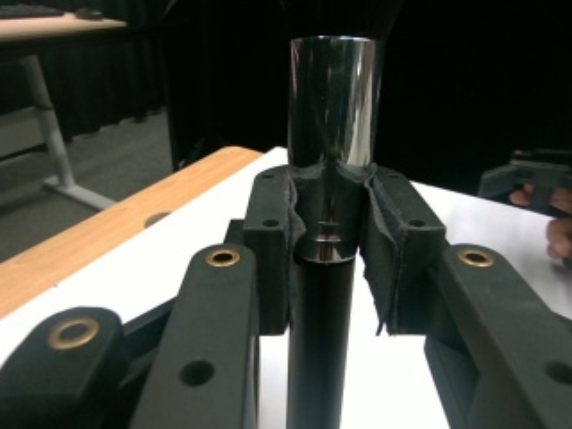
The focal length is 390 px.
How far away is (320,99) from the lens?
0.085m

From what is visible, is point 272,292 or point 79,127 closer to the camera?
point 272,292

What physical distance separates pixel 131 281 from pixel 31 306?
81mm

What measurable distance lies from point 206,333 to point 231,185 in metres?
0.493

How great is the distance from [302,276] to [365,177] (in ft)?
0.097

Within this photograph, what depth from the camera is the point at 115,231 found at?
46.3cm

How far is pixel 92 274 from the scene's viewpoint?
0.375 m

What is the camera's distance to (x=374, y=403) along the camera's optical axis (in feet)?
0.898

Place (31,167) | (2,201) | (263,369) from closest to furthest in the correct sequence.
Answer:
(263,369), (2,201), (31,167)

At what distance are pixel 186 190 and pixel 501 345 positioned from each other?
1.747 feet

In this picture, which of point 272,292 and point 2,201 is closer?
point 272,292

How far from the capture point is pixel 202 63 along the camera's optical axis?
1385 millimetres

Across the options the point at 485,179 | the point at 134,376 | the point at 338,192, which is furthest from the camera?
the point at 485,179

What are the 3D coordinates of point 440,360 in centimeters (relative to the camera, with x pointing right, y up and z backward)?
(2.9, -2.8, -7.3)

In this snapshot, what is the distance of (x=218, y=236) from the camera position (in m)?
0.437

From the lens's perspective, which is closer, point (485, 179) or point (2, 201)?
point (485, 179)

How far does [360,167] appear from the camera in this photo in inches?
3.47

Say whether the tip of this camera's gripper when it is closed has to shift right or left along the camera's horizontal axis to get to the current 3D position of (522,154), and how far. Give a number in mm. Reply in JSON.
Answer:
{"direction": "right", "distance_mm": 216}

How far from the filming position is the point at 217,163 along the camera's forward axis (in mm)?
634

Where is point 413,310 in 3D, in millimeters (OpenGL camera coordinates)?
(27, -20, -80)

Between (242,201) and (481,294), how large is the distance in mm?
456

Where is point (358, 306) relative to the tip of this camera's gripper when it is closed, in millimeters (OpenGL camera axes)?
(53, -83, -243)

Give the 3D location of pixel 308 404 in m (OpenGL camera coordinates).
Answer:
(0.006, -0.051, -0.104)

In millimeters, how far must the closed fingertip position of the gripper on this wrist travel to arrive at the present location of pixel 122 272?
323

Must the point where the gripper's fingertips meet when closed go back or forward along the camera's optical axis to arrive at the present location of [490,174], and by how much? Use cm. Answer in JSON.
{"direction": "forward", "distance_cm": 23.9}

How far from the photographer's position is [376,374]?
294mm

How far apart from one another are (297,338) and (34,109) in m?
1.817
